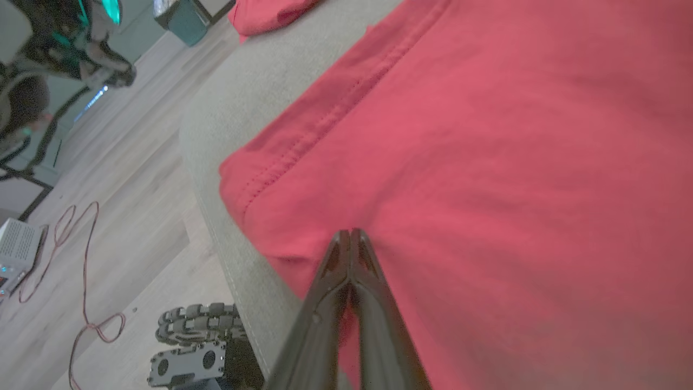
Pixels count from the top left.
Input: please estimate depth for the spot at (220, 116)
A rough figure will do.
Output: 0.28 m from the camera.
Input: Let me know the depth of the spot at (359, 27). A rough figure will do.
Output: Somewhere near 0.21 m.
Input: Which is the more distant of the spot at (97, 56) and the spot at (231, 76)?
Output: The spot at (231, 76) is further.
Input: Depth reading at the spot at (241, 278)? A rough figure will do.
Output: Roughly 0.18 m.
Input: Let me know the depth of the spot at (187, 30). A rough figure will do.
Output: Close to 1.74 m.
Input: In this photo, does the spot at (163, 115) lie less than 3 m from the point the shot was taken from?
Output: Yes
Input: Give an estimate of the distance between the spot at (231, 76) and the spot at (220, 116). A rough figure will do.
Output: Roughly 0.07 m in a straight line.
